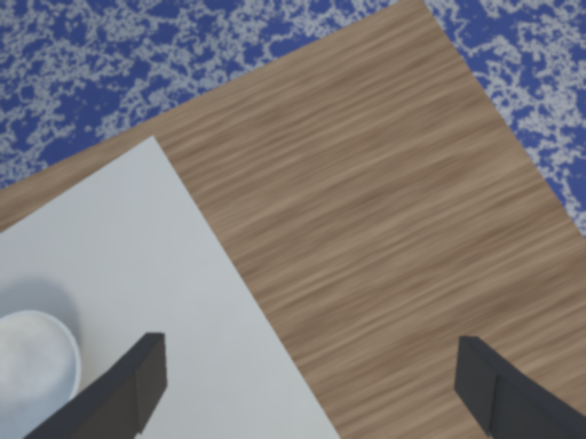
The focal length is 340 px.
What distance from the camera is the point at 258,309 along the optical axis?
10.73 inches

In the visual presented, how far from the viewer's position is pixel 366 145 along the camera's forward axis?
0.961ft

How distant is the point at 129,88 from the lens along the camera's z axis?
1.332m

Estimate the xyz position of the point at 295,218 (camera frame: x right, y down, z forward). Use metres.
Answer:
(0.002, 0.000, 0.285)

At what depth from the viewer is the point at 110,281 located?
0.942ft

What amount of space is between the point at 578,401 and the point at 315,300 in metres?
0.196

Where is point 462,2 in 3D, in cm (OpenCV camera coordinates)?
(63.4, -80.9, 128.5)

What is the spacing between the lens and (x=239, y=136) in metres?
0.305

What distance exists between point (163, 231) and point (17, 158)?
140.8cm

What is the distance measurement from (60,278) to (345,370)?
247 mm

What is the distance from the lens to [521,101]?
119.0 centimetres

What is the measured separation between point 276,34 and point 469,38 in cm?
71.2

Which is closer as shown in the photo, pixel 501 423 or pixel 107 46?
pixel 501 423

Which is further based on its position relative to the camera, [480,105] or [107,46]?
[107,46]

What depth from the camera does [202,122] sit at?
31.0 cm

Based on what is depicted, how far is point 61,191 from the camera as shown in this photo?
0.309 metres

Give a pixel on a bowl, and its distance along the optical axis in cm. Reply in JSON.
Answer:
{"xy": [34, 370], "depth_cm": 27.4}
